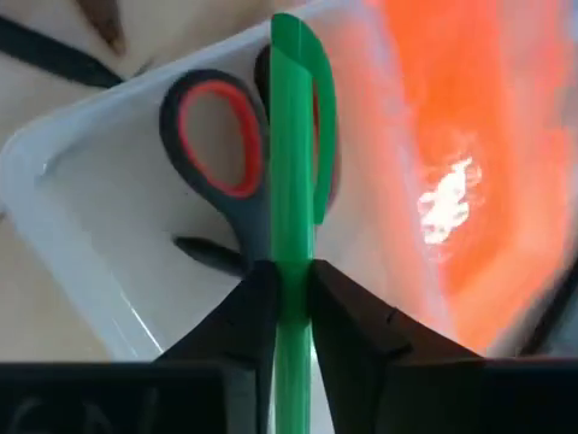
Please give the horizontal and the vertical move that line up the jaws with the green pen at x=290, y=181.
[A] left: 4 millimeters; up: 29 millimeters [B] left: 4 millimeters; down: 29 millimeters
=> A
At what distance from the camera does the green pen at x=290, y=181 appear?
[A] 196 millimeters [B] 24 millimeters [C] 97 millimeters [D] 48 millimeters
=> C
